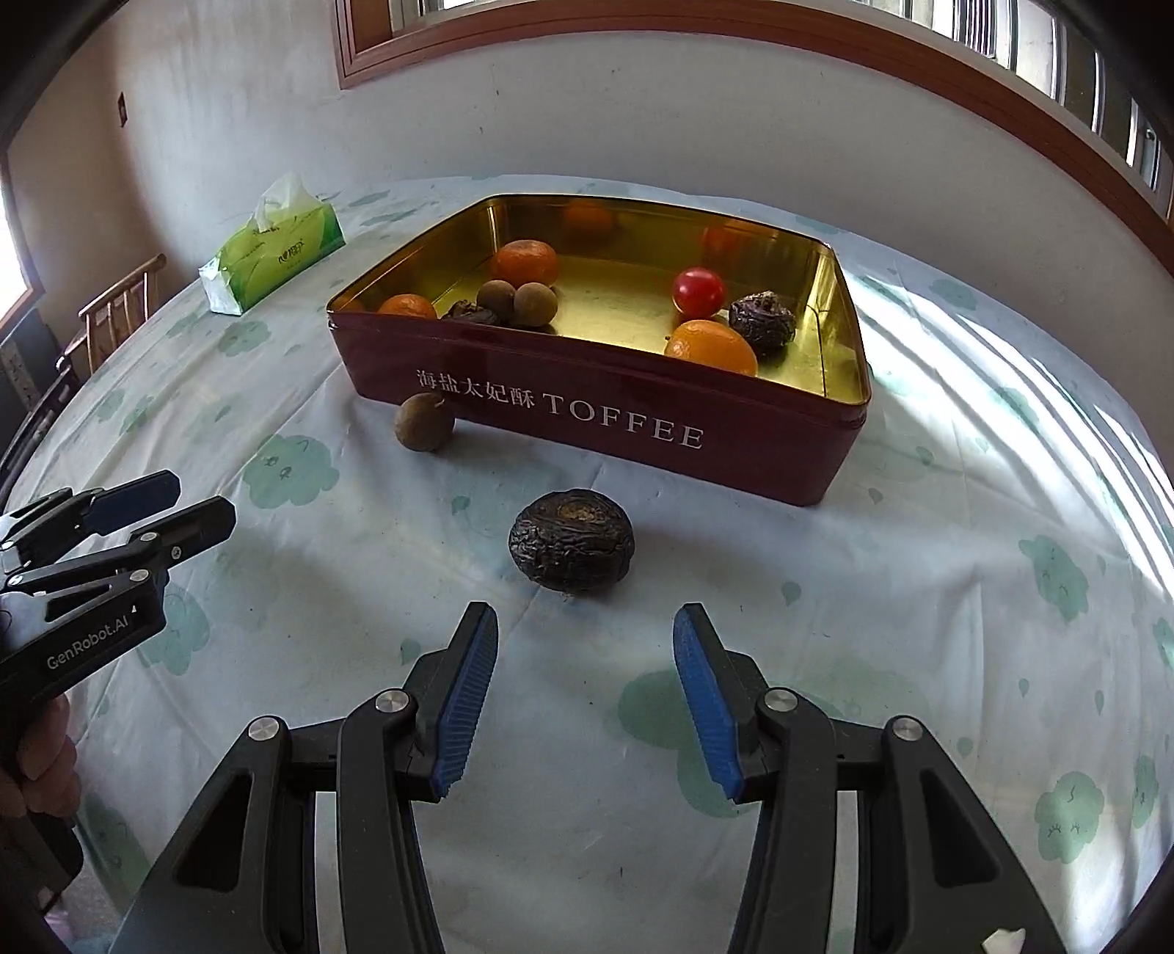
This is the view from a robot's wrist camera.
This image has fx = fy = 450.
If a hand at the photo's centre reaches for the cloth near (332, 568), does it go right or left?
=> Left
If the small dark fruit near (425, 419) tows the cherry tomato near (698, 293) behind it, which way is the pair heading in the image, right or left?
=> Left
